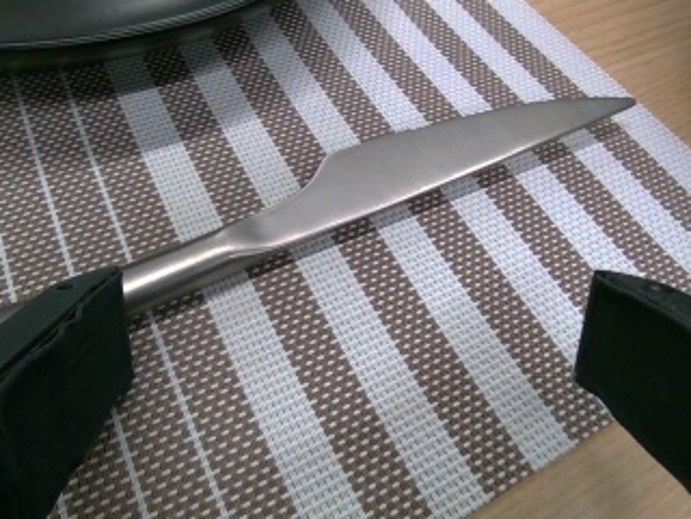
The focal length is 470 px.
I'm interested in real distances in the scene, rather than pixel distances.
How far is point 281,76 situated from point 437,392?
10.1 cm

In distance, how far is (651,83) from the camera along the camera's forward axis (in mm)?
165

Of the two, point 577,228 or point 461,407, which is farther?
point 577,228

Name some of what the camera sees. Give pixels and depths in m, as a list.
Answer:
- striped placemat (456,314): 0.111 m
- table knife (394,184): 0.120 m

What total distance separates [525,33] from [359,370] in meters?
0.138

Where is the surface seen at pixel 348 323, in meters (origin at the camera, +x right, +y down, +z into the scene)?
(0.000, 0.014, 0.106)

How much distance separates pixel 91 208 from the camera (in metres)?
0.110

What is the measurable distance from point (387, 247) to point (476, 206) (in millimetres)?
29

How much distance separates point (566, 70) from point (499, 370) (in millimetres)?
112

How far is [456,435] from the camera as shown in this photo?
0.322 ft

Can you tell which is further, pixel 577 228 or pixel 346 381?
pixel 577 228

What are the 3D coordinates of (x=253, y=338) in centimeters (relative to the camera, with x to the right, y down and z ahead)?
(-2.0, 1.7, 10.1)

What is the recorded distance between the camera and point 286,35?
0.152 meters

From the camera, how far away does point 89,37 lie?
3.91 inches

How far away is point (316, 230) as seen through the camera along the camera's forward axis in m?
0.110

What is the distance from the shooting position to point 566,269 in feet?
0.401

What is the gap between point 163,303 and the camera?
10.0 cm

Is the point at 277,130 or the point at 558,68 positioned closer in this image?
the point at 277,130
